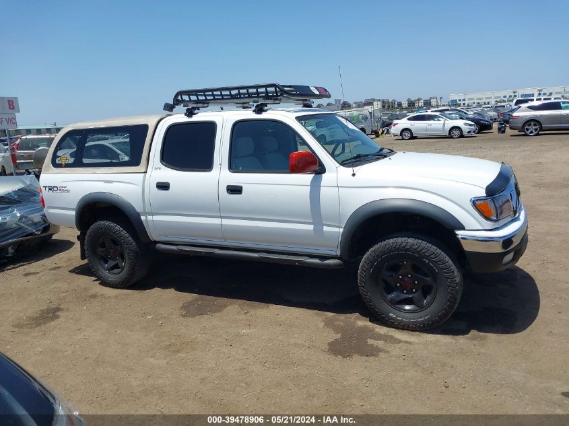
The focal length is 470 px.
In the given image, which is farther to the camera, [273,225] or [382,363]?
[273,225]

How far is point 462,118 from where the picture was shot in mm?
27125

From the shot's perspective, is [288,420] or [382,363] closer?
[288,420]

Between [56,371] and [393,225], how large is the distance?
10.5 feet

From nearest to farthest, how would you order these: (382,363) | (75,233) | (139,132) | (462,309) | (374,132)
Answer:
(382,363) < (462,309) < (139,132) < (374,132) < (75,233)

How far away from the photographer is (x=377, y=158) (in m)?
4.74

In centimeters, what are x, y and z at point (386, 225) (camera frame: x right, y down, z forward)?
(96, 11, 442)

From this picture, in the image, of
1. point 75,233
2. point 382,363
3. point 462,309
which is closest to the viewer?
point 382,363

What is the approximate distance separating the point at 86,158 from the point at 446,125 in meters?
22.5

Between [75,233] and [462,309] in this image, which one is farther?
[75,233]

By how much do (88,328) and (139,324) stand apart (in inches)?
19.9

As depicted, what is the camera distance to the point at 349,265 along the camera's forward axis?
5.21 m

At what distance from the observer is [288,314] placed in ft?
15.4

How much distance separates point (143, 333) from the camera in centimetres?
452

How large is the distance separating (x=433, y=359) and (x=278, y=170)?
2.16 meters

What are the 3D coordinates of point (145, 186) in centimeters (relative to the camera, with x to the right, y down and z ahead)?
(-153, -30, 519)

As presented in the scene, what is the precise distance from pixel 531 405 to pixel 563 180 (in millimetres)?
8465

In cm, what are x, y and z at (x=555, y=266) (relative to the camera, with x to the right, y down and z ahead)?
(305, 61, 530)

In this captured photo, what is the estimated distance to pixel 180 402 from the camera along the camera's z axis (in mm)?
3393

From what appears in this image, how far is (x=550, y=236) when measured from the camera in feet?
20.9

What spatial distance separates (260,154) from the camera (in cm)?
474

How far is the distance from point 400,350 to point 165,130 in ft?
11.0

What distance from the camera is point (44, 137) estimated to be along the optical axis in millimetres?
17641
